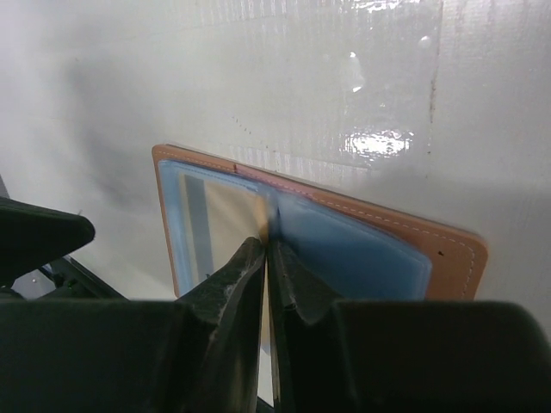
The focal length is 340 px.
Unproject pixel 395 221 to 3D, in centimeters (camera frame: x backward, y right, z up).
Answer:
(-11.0, 4.0, -0.6)

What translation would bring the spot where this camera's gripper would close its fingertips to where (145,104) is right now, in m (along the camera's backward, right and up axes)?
(-0.031, -0.066, 0.072)

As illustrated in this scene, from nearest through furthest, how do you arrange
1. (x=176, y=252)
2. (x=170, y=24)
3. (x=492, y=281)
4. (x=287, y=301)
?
(x=287, y=301) < (x=492, y=281) < (x=170, y=24) < (x=176, y=252)

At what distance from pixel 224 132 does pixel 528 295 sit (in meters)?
0.12

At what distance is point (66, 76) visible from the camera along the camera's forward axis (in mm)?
227

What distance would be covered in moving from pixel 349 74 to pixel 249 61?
42 mm

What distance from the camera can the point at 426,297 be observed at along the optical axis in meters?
0.11

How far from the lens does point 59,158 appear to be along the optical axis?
292 mm

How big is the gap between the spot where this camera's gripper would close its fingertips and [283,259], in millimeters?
37

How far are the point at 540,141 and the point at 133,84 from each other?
0.18 metres

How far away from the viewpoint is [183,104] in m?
0.16

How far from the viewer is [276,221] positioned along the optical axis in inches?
5.55

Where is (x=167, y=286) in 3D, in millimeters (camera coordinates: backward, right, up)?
(-245, -77, -60)

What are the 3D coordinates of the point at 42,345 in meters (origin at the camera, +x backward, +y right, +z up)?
(-0.031, -0.021, -0.013)

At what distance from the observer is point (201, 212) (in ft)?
0.56

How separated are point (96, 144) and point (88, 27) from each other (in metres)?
0.08

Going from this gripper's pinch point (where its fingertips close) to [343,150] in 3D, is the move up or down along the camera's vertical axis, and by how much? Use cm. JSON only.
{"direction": "up", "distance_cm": 3.7}

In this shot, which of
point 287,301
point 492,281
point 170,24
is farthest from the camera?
point 170,24

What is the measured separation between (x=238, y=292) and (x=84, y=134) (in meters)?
0.21

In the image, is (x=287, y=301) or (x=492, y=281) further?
(x=492, y=281)

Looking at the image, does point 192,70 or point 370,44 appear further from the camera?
point 192,70

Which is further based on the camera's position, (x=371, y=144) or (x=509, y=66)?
(x=371, y=144)

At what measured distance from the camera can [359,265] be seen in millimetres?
122

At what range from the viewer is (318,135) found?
119 mm

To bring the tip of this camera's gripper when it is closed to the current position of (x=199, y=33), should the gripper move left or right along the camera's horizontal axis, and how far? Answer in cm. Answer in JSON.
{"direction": "left", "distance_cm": 2.8}

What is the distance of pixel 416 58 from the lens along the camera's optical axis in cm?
9.1

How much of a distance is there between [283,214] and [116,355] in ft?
0.36
